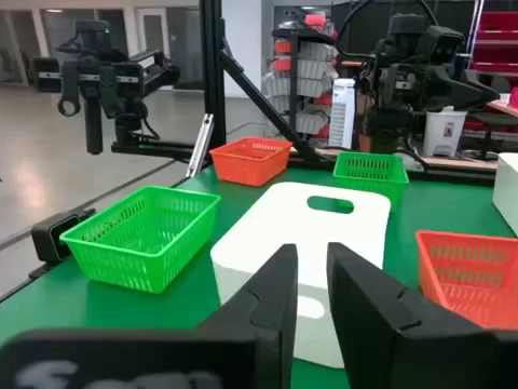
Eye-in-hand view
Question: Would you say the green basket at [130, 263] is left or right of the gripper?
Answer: left

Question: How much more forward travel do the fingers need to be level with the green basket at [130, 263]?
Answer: 7.8 inches

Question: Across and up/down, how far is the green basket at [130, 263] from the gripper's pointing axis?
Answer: 6.1 inches left / 4.9 inches down

